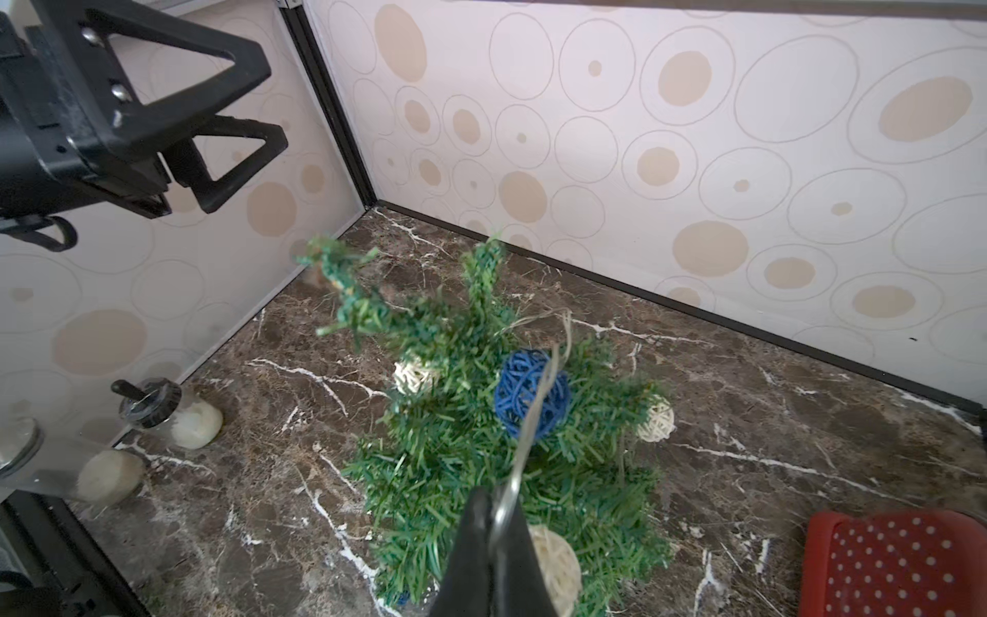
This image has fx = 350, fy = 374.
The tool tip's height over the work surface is 400 millimeters.
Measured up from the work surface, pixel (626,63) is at 325 millimeters.
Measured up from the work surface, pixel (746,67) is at 335 millimeters.
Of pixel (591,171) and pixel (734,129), pixel (734,129) is higher.
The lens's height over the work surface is 505 millimeters.
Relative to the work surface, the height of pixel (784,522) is 0 millimeters.
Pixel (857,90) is 325 millimeters above the work surface.
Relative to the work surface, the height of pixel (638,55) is 334 millimeters.
